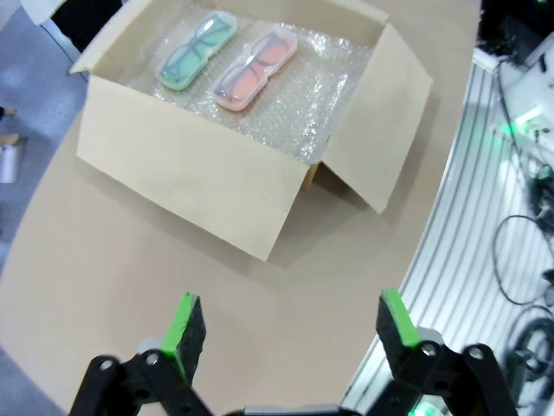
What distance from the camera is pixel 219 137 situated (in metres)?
0.36

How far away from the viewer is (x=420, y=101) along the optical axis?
40.3 cm

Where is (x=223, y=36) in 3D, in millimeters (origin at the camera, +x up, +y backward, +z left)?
(285, -450, 86)

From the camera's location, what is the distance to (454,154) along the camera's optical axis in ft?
1.92

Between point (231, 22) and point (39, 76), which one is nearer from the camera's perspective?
point (231, 22)

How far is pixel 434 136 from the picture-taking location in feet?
1.44

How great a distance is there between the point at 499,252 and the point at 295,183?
50.0 cm

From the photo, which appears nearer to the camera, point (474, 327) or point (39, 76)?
point (474, 327)

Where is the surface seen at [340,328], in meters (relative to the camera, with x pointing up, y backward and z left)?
(-0.151, -0.387, -0.084)

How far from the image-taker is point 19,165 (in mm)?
1461

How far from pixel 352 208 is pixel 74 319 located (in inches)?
17.56

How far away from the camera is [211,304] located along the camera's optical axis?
0.40 metres

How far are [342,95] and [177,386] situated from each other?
0.45 meters

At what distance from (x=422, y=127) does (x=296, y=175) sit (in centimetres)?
24.6

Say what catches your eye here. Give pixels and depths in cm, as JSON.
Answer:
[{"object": "mint-green case", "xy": [196, 51], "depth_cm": 43.9}, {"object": "box", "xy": [198, 177], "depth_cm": 37.2}]

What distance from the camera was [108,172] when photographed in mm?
403

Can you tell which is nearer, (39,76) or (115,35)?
(115,35)

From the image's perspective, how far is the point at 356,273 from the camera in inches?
15.81
